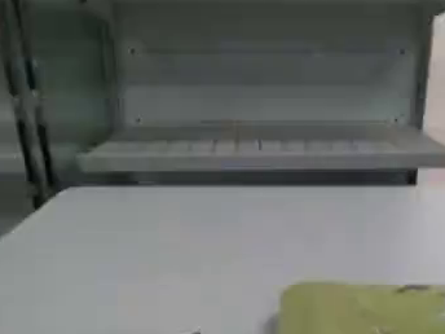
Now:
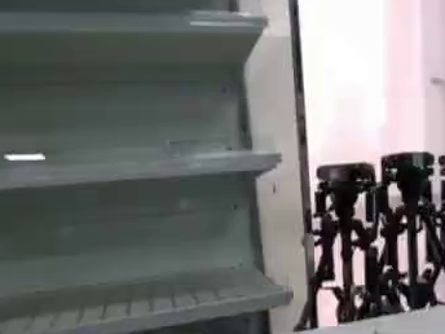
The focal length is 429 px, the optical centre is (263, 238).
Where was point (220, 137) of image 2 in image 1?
out of view
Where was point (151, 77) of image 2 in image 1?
out of view
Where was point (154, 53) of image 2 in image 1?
out of view
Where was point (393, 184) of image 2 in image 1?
out of view
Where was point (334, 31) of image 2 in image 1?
out of view
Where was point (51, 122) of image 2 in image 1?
out of view
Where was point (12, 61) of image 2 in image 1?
out of view
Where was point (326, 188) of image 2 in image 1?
out of view
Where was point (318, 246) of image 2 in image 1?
out of view
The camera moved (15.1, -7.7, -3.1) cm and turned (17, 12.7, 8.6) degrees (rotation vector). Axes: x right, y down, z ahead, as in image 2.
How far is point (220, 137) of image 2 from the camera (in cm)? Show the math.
In image 1: out of view, so can't triangulate
Depth ≈ 144.6 cm
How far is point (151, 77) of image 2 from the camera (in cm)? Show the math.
In image 1: out of view, so can't triangulate
Depth ≈ 136.9 cm
